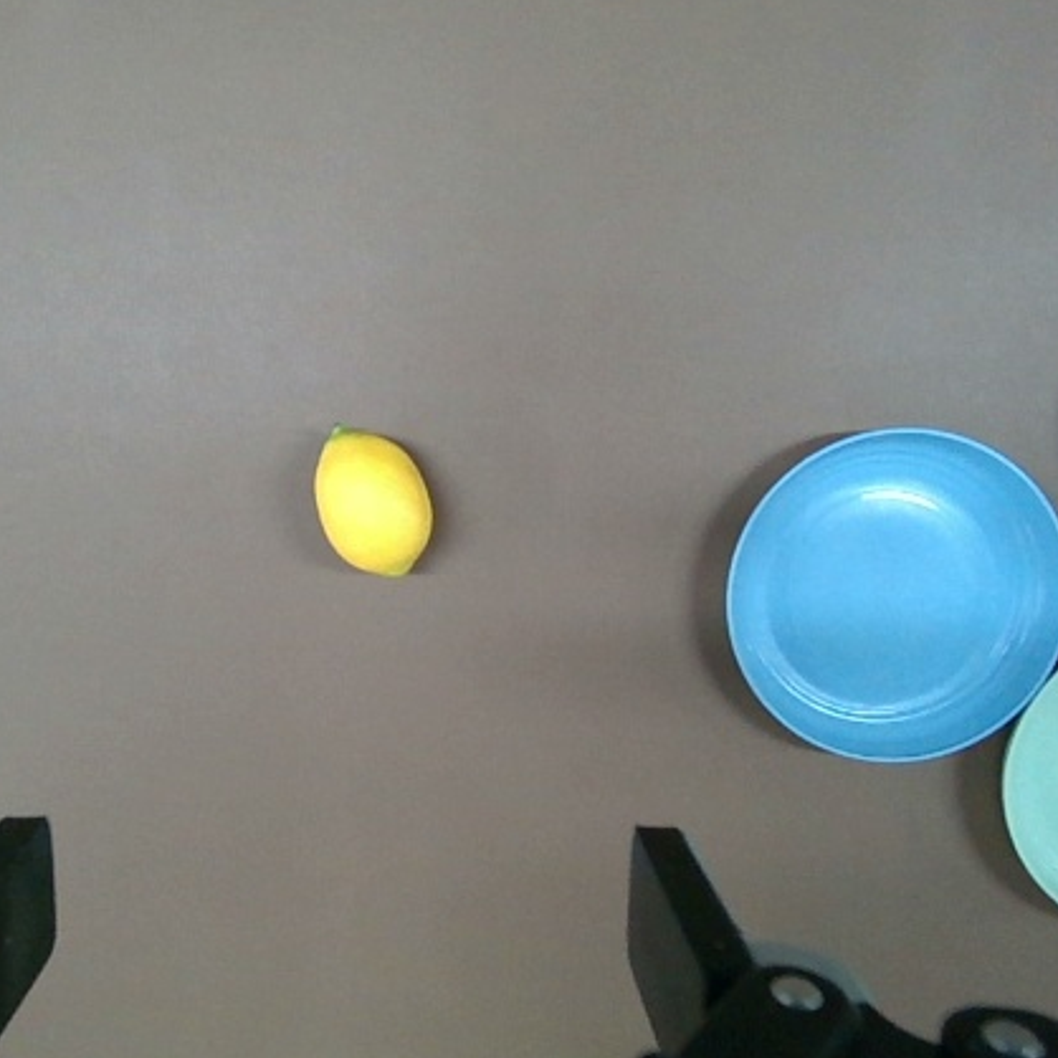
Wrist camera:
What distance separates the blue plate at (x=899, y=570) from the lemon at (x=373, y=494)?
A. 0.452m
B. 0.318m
B
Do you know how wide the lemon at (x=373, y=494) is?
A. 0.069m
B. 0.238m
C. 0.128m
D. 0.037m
A
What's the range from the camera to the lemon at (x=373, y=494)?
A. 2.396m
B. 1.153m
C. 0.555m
C
